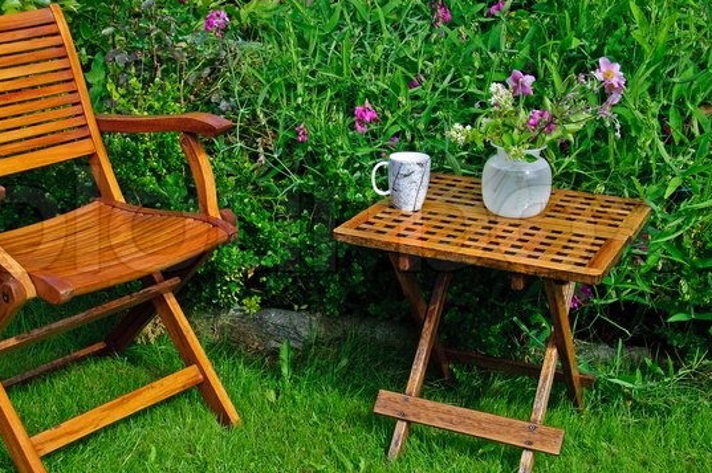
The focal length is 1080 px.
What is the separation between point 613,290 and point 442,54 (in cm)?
95

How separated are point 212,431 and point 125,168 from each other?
1035 millimetres

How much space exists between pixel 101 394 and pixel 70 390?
10cm

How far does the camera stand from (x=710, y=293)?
3316 millimetres

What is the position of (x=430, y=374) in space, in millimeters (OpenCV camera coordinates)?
(242, 451, 3557)

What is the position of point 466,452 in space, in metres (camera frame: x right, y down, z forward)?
(0.31, 0.61, 3.09)

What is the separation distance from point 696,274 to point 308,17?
1.58 meters

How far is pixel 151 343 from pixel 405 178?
3.96 ft

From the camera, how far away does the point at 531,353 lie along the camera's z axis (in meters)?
3.56

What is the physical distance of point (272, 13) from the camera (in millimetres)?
3956

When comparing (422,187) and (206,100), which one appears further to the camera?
(206,100)

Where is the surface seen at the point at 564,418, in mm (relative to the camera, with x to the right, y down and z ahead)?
(617, 539, 3258)

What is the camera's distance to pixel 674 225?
327cm

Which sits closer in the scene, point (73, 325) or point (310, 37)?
point (73, 325)

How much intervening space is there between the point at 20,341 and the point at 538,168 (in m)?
1.52

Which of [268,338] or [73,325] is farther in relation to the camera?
[268,338]

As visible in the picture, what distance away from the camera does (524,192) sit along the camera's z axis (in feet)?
9.91

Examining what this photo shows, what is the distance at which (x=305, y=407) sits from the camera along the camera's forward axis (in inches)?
132

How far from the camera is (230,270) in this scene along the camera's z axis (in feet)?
11.6

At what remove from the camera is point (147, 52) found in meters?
3.82

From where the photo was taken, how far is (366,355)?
3.62 meters
